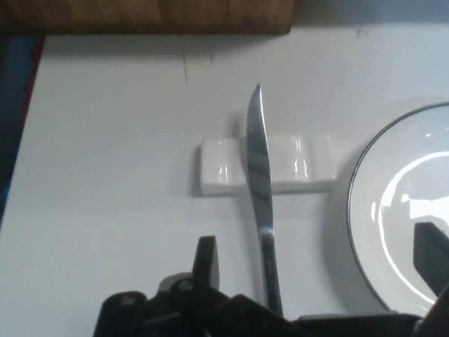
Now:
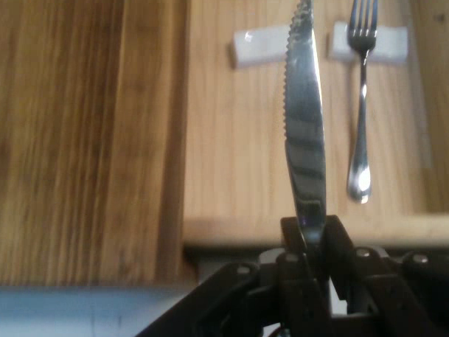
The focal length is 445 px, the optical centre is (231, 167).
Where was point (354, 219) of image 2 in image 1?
out of view
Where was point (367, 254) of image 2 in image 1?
on the gripper
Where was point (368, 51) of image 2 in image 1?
out of view
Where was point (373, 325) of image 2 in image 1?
on the gripper
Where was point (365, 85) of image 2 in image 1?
out of view
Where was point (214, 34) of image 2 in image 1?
out of view
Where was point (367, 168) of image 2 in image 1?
out of view
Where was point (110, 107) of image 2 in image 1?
out of view
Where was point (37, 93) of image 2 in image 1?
out of view
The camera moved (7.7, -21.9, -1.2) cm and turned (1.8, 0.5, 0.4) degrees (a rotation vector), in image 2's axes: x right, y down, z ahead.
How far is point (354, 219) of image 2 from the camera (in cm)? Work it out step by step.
Same point in image 1: out of view, so can't triangulate
Depth by eye ≈ 31.7 cm
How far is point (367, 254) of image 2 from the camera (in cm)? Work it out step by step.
Same point in image 1: it moves with the camera, so can't triangulate
Depth by eye ≈ 13.8 cm
